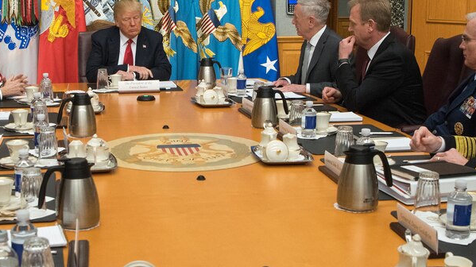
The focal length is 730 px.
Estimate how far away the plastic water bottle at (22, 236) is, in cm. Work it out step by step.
Endpoints: (26, 209), (18, 262)
True span ≈ 12.0 cm
Apparent span = sqrt((26 - 18)^2 + (262 - 209)^2) = 54 px
Depth = focal length * true span / apparent span = 730 * 12.0 / 54 = 162.2 cm
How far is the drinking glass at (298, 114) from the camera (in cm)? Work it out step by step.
Endpoints: (298, 99), (296, 126)
True span ≈ 13.4 cm
Apparent span = sqrt((298 - 296)^2 + (126 - 99)^2) = 27 px
Depth = focal length * true span / apparent span = 730 * 13.4 / 27 = 362.3 cm
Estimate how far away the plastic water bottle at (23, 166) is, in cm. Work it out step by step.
Endpoints: (29, 149), (16, 192)
True span ≈ 15.6 cm
Apparent span = sqrt((29 - 16)^2 + (192 - 149)^2) = 45 px
Depth = focal length * true span / apparent span = 730 * 15.6 / 45 = 253.1 cm
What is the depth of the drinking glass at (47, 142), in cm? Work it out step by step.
Endpoints: (47, 125), (47, 159)
True span ≈ 12.9 cm
Apparent span = 159 - 125 = 34 px
Depth = focal length * true span / apparent span = 730 * 12.9 / 34 = 277.0 cm
